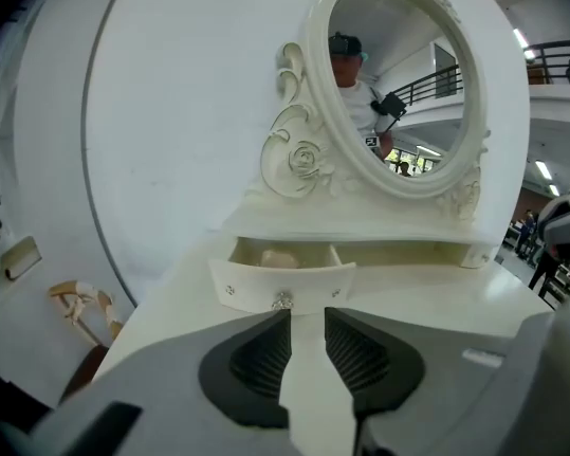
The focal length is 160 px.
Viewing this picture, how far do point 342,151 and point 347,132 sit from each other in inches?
1.53

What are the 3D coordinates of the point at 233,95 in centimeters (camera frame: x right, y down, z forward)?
(-12.0, -29.2, 29.4)

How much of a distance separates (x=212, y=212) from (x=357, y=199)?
1.179 feet

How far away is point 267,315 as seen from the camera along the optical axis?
9.4 cm

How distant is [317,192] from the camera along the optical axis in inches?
12.91

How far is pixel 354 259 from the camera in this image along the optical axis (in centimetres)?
32.4

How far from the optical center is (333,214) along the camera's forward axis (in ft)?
1.062

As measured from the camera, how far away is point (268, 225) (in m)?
0.242

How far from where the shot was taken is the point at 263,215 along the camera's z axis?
284 mm

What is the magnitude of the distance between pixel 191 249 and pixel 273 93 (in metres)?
0.382

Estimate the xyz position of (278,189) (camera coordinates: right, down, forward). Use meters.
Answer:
(-0.014, -0.078, 0.325)

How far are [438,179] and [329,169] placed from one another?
0.993ft

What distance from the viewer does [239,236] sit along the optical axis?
0.229 metres

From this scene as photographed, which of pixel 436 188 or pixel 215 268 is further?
pixel 436 188

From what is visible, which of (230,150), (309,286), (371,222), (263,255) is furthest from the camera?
(230,150)

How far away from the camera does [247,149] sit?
344mm

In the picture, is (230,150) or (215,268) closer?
(215,268)

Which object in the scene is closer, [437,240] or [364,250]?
[437,240]

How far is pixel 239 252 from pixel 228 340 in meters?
0.169

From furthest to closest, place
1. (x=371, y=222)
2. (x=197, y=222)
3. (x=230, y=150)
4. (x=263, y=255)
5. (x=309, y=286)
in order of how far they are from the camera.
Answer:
(x=197, y=222)
(x=230, y=150)
(x=371, y=222)
(x=263, y=255)
(x=309, y=286)

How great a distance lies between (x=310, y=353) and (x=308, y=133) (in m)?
0.353

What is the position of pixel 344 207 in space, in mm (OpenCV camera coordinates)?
(130, -45, 336)

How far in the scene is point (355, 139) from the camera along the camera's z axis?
275 millimetres
